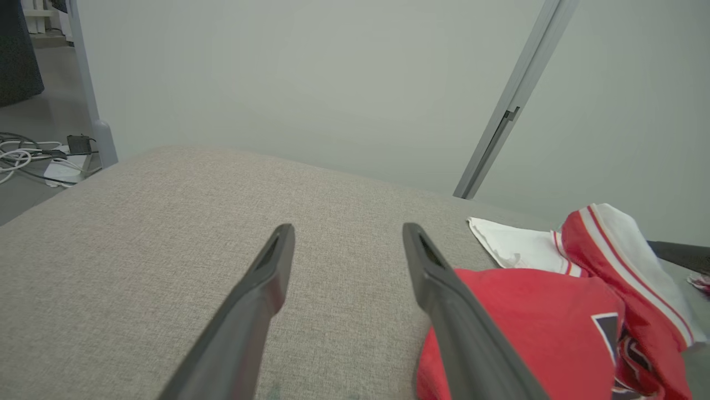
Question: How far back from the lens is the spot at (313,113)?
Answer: 64.8 centimetres

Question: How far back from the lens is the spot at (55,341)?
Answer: 14.9 centimetres

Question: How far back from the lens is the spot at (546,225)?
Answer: 44.5 centimetres

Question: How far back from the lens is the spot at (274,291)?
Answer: 8.0 centimetres

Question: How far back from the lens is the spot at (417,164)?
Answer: 70.7 centimetres

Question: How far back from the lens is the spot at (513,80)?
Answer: 60.3 centimetres

